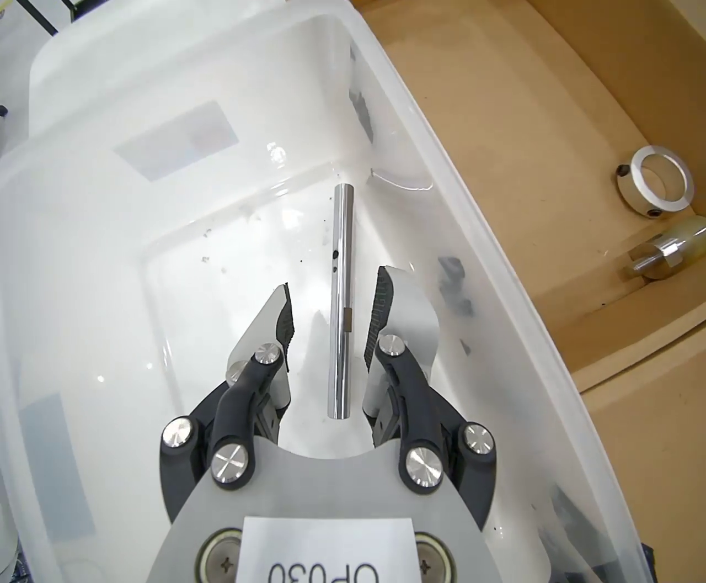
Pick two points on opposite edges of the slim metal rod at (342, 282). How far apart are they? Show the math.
True span ≈ 15.2 cm
Edge pixels: (338, 418), (345, 183)
Span in pixels = √((345 − 338)² + (418 − 183)²) = 235 px
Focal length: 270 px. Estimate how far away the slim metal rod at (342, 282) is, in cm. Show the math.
Depth = focal length × true span ÷ span in pixels = 270 × 15.2 ÷ 235 = 17.5 cm
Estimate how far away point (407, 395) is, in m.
0.071
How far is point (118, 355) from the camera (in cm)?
19.8
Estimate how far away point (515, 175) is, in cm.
18.3
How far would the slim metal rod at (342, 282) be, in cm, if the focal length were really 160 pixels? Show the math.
Depth = focal length × true span ÷ span in pixels = 160 × 15.2 ÷ 235 = 10.3 cm
